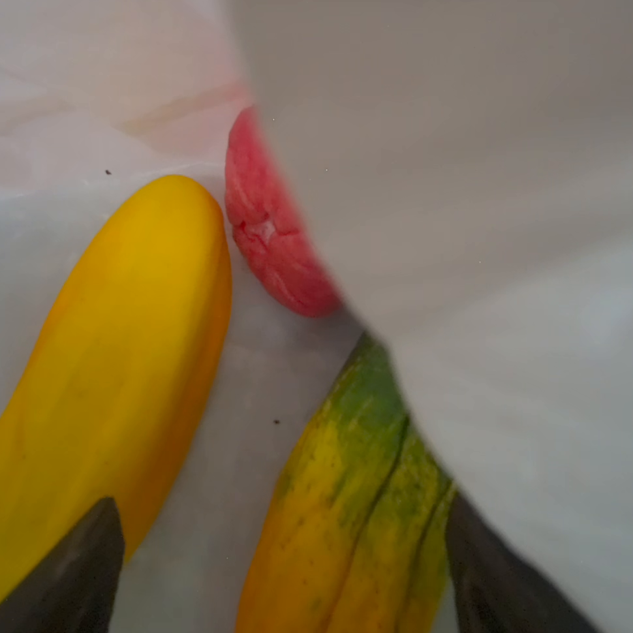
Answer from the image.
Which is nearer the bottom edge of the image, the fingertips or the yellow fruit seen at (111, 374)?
The fingertips.
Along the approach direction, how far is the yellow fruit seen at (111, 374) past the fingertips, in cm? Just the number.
3.4
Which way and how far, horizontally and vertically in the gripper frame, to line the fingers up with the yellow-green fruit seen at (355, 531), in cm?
right: 2.0 and down: 2.2
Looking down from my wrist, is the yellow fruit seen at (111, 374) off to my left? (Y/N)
Y.
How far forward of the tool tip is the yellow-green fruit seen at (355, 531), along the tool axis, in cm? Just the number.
1.4
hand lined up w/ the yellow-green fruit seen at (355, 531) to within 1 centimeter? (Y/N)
N.
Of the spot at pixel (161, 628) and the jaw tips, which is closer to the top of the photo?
The jaw tips.
